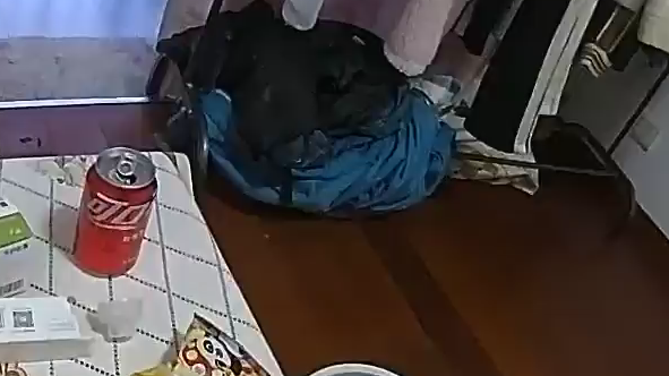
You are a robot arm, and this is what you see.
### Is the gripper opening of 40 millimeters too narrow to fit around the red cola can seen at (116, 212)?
Yep.

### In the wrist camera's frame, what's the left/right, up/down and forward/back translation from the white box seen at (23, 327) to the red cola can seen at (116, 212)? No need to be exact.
Right: 68 millimeters, then up: 97 millimeters, then forward: 52 millimeters.

